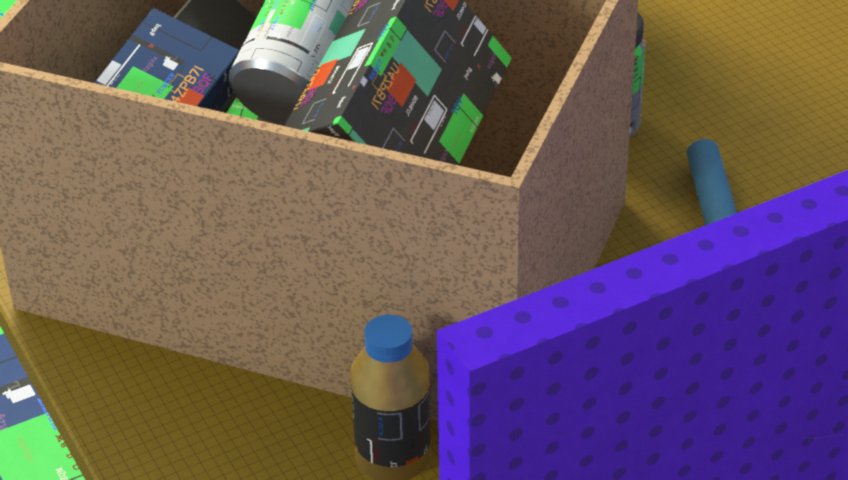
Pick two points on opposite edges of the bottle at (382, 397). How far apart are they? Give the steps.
True span ≈ 4.9 cm
Opposite edges: (352, 398), (429, 396)
Apparent span = √((429 − 352)² + (398 − 396)²) = 77 px
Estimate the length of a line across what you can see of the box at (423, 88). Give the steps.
True span ≈ 11.1 cm
Opposite edges: (332, 42), (481, 117)
Apparent span = √((481 − 332)² + (117 − 42)²) = 167 px
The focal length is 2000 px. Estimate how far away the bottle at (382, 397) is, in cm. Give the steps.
Depth = focal length × true span ÷ apparent span = 2000 × 4.9 ÷ 77 = 127.3 cm
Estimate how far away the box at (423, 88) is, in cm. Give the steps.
Depth = focal length × true span ÷ apparent span = 2000 × 11.1 ÷ 167 = 132.9 cm
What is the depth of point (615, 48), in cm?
135.9
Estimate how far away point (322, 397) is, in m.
1.369
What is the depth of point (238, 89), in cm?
134.0
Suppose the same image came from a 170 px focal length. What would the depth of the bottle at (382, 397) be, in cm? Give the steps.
Depth = focal length × true span ÷ apparent span = 170 × 4.9 ÷ 77 = 10.8 cm
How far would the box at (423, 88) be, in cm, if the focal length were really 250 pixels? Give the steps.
Depth = focal length × true span ÷ apparent span = 250 × 11.1 ÷ 167 = 16.6 cm
